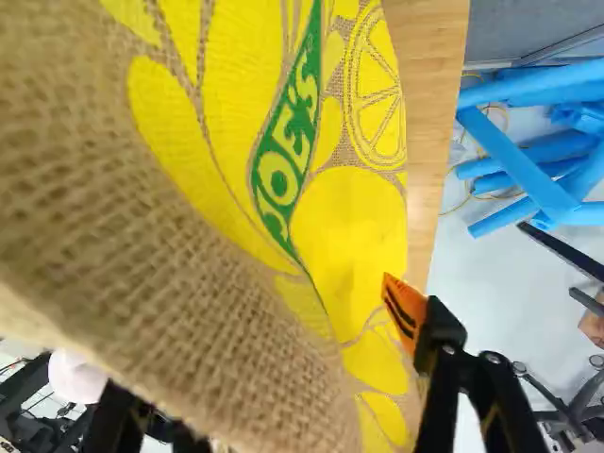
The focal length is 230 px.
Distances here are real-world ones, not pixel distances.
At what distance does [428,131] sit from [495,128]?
61.5 centimetres

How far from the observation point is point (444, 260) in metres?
1.051

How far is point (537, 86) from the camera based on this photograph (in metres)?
0.600

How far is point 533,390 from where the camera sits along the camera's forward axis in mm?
1253

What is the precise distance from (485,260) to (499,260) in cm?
5.9

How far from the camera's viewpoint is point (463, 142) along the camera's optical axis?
0.847m

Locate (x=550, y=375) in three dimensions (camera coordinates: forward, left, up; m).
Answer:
(1.193, -1.364, -0.792)

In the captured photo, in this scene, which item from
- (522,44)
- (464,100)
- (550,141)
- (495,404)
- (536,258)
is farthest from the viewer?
(536,258)

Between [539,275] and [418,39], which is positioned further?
[539,275]

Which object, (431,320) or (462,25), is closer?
(431,320)

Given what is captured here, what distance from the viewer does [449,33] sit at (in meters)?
0.208

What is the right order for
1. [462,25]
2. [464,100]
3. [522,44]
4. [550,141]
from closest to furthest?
[462,25] < [522,44] < [464,100] < [550,141]

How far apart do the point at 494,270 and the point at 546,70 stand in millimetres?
789

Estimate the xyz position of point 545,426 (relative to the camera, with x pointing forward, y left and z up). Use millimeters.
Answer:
(1327, -1513, -1226)

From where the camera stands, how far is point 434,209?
27.8cm

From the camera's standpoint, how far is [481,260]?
101.7cm

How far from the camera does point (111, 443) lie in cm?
7.6

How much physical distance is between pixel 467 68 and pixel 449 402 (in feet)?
3.142

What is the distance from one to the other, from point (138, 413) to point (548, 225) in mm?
868

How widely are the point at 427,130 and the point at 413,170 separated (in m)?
0.043

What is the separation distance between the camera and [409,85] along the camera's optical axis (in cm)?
23.1

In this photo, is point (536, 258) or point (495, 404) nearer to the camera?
point (495, 404)

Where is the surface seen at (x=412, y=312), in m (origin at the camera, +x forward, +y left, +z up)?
(0.135, -0.063, -0.047)
